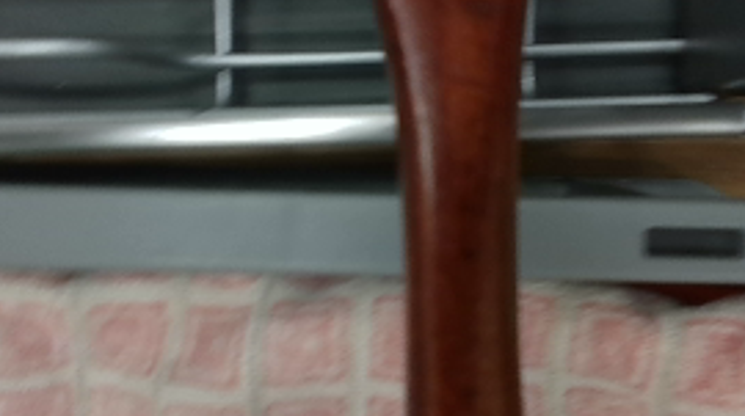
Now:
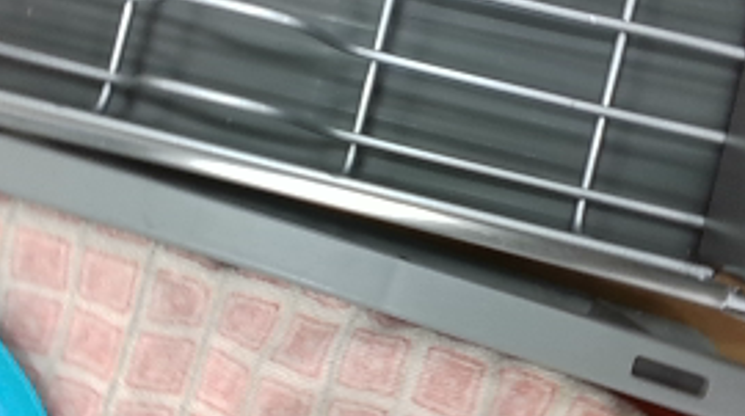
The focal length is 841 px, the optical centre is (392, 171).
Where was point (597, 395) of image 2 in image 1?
[606, 294]
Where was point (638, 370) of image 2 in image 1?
[653, 247]
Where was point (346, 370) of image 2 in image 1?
[273, 363]
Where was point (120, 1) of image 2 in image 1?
out of view
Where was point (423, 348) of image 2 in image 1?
[368, 303]
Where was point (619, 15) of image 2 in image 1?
out of view
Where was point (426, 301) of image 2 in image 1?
[345, 242]
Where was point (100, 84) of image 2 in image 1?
out of view
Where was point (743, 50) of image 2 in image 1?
out of view
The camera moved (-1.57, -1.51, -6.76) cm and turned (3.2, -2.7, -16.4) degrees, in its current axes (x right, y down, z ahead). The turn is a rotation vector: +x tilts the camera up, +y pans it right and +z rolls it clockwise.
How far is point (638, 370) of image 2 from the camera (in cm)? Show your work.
Same point in image 1: (653, 247)
Lens distortion: small
With the camera's turn undone = (653, 247) rotated by (-3.2, 2.7, 16.4) degrees = (659, 374)
Disparity in x = 659 - 638 = 21 px
Pixels from centre = 659 - 392 = 267 px
Depth = (focal length × move right - pixels from centre × move ahead) / disparity = (841 × (-1.57) - 267 × (-6.76)) / 21 = (-1320.37 - (-1804.92)) / 21 = 484.55 / 21 = 23.1 cm
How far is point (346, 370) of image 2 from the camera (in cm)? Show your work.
Same point in image 1: (273, 363)
Lens distortion: small
With the camera's turn undone = (273, 363) rotated by (-3.2, 2.7, 16.4) degrees = (255, 375)
Disparity in x = 255 - 346 = -91 px
Pixels from centre = 255 - 392 = -137 px
Depth = (focal length × move right - pixels from centre × move ahead) / disparity = (841 × (-1.57) - (-137) × (-6.76)) / (-91) = (-1320.37 - 926.12) / (-91) = -2246.49 / (-91) = 24.7 cm
